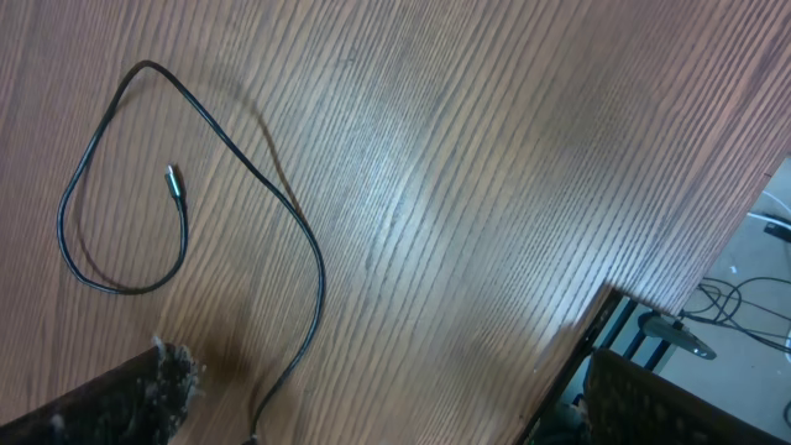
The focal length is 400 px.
The gripper's remaining advance to be level with the silver-tipped plug at [171, 177] is 10.9 inches.
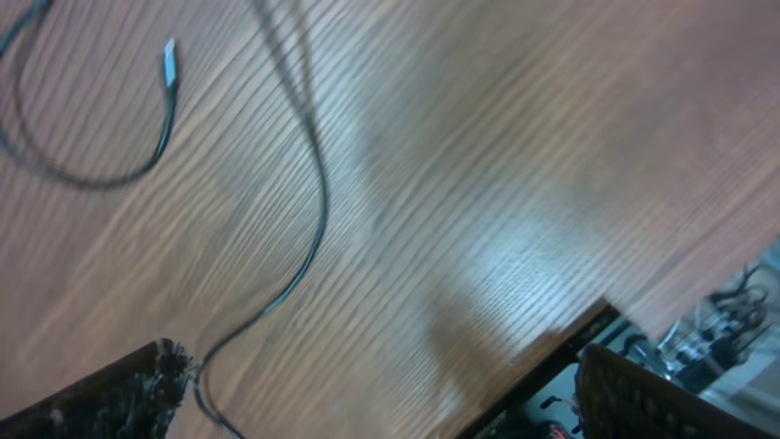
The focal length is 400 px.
The gripper's remaining advance to be level with the silver-tipped plug at [168, 53] is 9.5 inches.
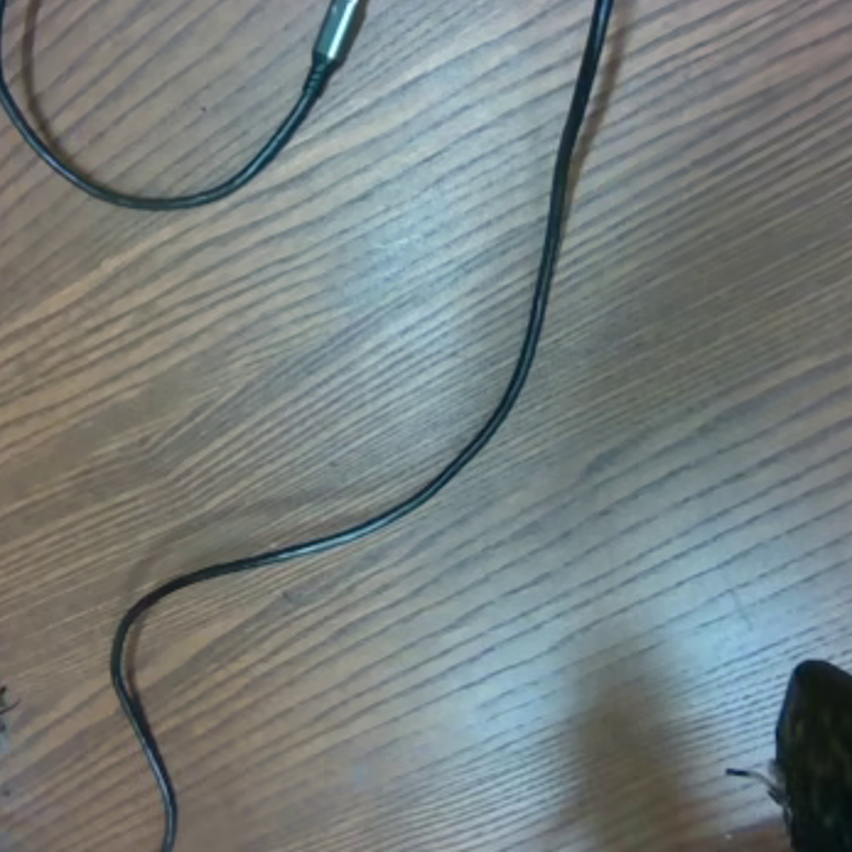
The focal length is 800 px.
The gripper's remaining advance to be level with the silver-tipped plug at [340, 28] is 9.9 inches.
